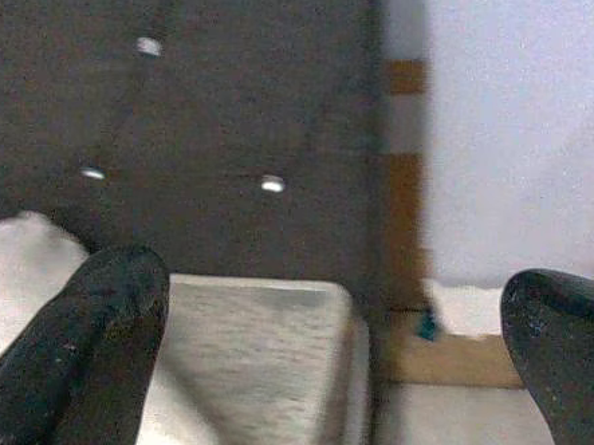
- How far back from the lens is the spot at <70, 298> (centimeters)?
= 7.7
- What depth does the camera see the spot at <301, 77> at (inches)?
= 25.6
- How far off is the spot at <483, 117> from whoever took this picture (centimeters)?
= 101.3
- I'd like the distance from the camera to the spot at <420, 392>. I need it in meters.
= 1.026
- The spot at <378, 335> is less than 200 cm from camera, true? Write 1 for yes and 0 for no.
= 1
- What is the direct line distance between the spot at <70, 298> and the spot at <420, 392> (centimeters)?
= 103.5
